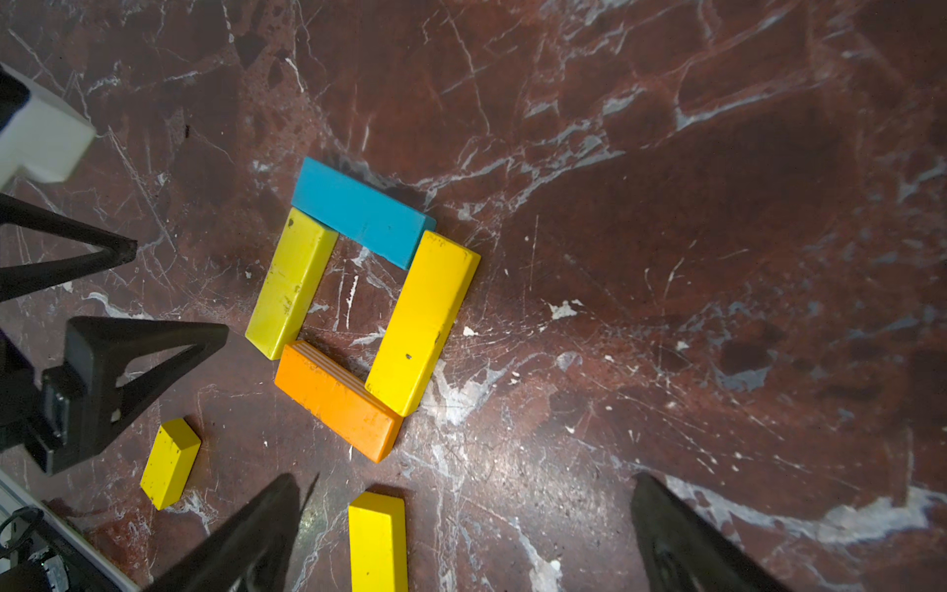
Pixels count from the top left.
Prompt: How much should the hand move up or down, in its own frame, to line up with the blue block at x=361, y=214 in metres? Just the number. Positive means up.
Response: +0.043

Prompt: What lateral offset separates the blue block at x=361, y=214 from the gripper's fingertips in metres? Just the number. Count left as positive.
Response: +0.058

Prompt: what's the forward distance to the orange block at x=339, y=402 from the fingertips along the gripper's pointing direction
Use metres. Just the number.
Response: 0.087

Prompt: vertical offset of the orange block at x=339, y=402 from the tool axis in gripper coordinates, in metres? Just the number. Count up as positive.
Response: -0.051

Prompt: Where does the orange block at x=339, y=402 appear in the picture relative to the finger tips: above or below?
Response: Above.

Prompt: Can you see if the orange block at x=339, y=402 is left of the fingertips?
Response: Yes.

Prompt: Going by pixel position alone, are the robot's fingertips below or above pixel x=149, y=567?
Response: Above.

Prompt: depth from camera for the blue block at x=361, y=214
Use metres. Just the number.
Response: 0.186

